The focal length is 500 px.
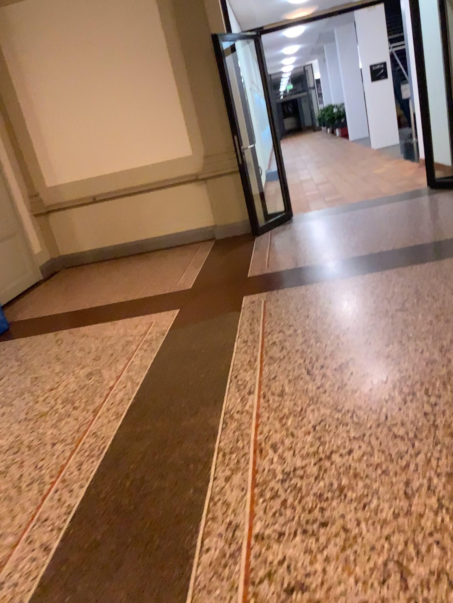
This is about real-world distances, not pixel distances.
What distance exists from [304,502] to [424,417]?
0.68 m

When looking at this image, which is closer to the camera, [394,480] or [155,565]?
[155,565]

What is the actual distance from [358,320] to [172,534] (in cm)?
191

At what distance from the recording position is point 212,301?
427 centimetres

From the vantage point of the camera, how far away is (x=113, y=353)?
3.66 metres

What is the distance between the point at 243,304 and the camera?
4.00 m

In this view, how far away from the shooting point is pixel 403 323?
120 inches

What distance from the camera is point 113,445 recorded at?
97.4 inches

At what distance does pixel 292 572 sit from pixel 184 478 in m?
0.68

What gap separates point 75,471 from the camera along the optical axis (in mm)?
2342

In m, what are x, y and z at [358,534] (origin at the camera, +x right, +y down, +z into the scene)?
(0.43, 0.78, 1.65)

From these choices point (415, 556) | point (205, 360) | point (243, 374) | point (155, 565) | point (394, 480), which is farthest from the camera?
point (205, 360)

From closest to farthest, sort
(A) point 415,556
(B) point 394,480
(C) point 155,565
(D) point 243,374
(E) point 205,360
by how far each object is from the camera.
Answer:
1. (A) point 415,556
2. (C) point 155,565
3. (B) point 394,480
4. (D) point 243,374
5. (E) point 205,360

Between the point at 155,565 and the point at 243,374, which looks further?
the point at 243,374

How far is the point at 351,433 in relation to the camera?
2160mm

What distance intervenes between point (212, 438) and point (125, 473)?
420 mm

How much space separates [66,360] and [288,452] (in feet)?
7.09

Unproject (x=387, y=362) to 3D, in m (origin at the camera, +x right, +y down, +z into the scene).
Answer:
(0.85, 0.36, 2.64)

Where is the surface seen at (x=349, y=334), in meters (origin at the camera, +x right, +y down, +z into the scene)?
(0.76, 0.24, 3.08)

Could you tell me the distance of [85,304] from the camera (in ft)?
16.3

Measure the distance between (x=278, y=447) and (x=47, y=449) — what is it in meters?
1.22

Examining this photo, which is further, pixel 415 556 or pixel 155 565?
pixel 155 565

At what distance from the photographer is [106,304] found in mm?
4852
